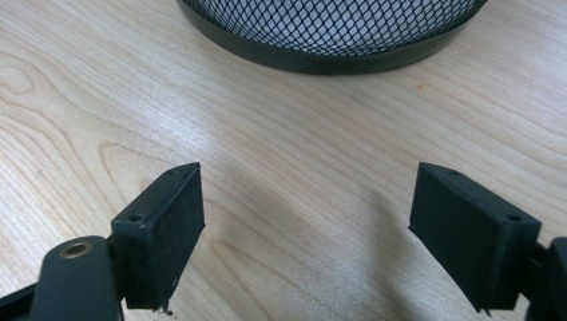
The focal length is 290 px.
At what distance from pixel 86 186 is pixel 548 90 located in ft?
0.71

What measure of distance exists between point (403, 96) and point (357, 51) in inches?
1.31

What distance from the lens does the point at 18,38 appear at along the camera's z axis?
6.14 inches

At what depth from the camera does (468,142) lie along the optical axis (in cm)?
12.7

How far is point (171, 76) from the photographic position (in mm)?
144

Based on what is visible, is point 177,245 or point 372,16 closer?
point 177,245

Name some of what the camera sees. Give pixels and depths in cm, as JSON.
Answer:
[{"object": "table", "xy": [82, 87], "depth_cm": 14.1}]

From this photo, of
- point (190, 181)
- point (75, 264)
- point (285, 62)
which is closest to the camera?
point (75, 264)

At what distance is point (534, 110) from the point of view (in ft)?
0.44

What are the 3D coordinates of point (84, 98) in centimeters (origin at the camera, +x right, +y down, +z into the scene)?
(-9.5, -3.0, 13.8)

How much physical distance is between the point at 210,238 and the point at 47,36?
5.79 inches

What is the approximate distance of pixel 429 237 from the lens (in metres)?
0.09

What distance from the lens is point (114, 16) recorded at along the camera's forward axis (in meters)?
0.16

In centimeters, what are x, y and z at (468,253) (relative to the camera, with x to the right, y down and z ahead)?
(4.5, 2.3, 7.0)

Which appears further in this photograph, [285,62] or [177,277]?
[285,62]

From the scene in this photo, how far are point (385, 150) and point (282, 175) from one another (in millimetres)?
46

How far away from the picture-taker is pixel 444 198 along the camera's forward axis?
7.8 cm

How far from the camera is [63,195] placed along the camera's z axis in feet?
0.38
